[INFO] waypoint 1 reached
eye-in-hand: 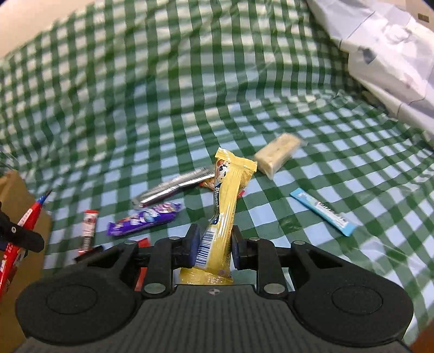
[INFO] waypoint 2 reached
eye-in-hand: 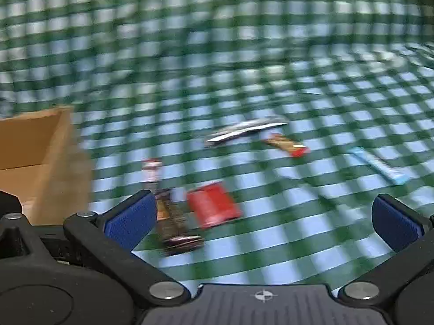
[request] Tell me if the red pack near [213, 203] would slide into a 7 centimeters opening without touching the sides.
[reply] Yes
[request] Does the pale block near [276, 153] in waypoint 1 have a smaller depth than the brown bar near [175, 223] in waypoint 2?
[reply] Yes
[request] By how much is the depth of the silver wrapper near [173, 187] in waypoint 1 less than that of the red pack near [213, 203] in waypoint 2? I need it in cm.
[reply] 12.9
